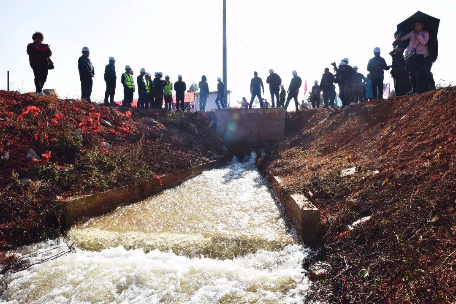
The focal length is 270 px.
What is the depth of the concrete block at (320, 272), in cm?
301.8
